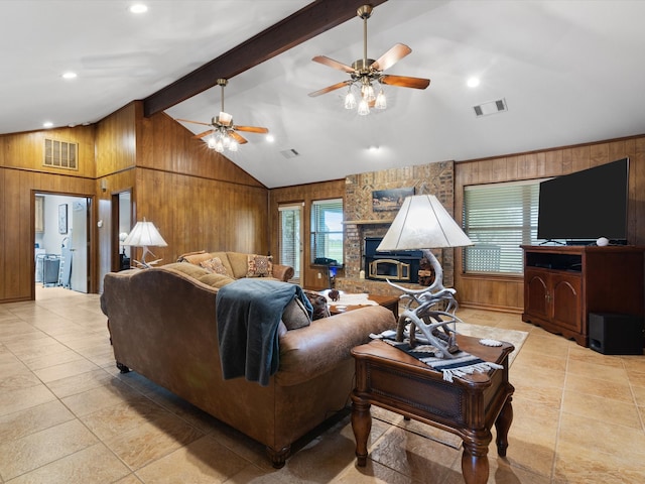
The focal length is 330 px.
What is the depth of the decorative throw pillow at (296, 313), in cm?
182.1
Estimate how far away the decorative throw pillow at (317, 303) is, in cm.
211.9
